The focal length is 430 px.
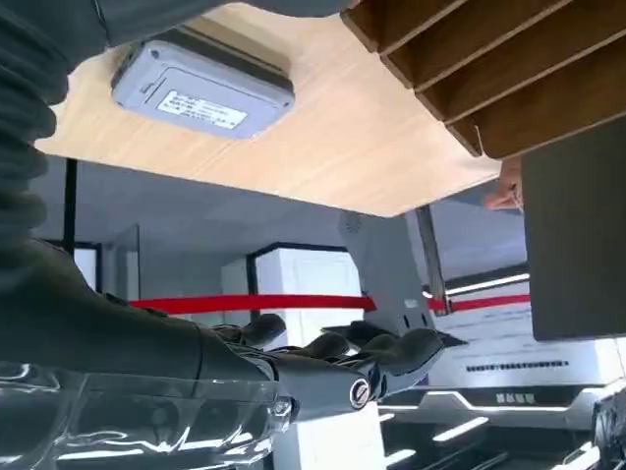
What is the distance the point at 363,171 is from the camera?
1.909 ft

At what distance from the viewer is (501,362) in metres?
7.179

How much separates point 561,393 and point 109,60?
25.818 ft

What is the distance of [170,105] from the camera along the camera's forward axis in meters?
0.337

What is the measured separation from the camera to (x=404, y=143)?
51.0 centimetres

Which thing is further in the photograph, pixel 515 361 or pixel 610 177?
pixel 515 361

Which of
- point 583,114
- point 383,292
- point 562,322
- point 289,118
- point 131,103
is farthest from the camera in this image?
point 383,292

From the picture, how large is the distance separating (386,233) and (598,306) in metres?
1.429

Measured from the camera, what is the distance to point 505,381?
23.272 feet

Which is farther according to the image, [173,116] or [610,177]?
[173,116]

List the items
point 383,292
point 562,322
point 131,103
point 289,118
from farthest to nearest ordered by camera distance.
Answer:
point 383,292 → point 289,118 → point 131,103 → point 562,322

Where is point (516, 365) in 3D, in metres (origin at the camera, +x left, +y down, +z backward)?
(-3.461, 2.217, -7.008)

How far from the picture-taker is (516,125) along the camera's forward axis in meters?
0.214

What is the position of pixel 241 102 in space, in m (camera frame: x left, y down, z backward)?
(0.057, -0.106, -0.345)

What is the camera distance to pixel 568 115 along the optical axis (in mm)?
196

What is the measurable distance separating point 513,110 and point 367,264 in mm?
1423

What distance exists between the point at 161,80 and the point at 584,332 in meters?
0.320

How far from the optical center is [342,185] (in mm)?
622

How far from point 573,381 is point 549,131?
7.731 m

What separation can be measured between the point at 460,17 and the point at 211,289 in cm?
422.5

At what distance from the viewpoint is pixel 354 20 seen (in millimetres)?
181

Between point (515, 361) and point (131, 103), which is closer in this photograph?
point (131, 103)

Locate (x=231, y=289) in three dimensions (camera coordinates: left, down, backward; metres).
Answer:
(0.792, 0.535, -4.208)
